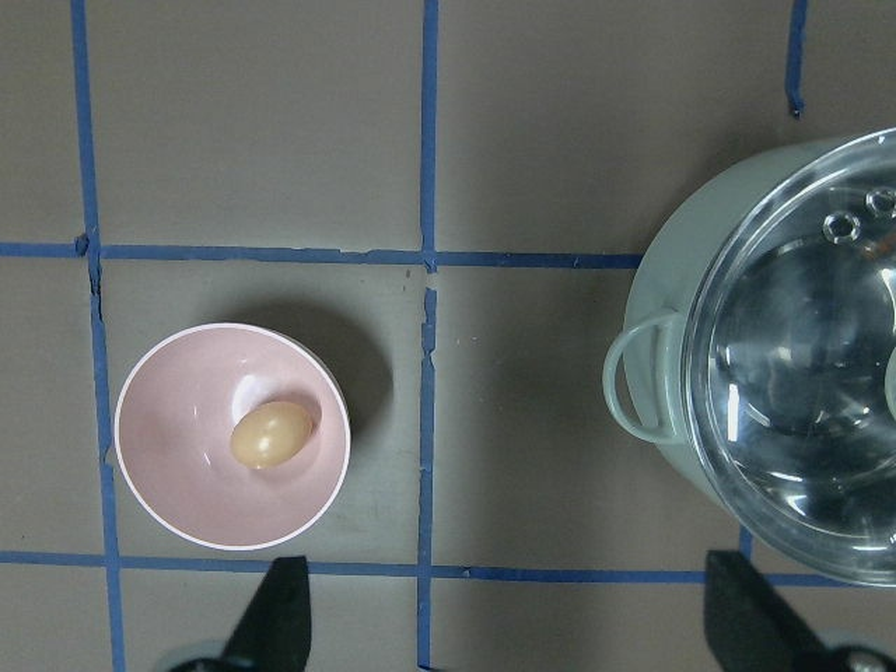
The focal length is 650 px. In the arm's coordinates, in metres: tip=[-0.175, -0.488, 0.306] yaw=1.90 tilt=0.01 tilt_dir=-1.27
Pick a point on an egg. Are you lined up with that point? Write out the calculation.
Egg: at (272, 433)
Going straight down, the gripper lands at: (477, 368)
Offset right in the picture ~ -0.141 m
Offset up in the picture ~ -0.035 m
Picture right, in the arm's axes = (cos(yaw), sin(yaw)) = (cos(1.90), sin(1.90)) = (-0.323, 0.946)
Picture up, in the arm's axes = (-sin(yaw), cos(yaw)) = (-0.946, -0.323)
Move = offset right * picture right + offset up * picture up = -0.141 * (-0.323, 0.946) + (-0.035) * (-0.946, -0.323) = (0.079, -0.122) m
Target = tip + move = (-0.175, -0.488) + (0.079, -0.122) = (-0.096, -0.610) m
Length of the move = sqrt(0.079**2 + (-0.122)**2) = 0.145 m
Lined up (within 0.02 m)? 0.145 >= 0.02, so no
